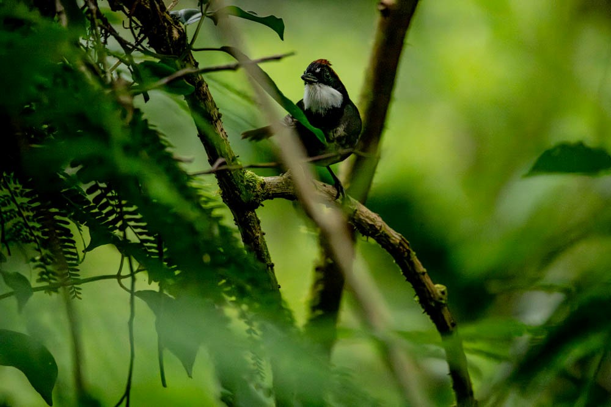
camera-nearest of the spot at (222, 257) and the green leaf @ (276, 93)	The spot at (222, 257).
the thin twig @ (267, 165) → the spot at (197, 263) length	13.3cm.
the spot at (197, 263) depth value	61.4cm.
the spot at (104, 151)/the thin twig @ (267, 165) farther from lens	The thin twig @ (267, 165).
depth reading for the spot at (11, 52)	57.4cm.
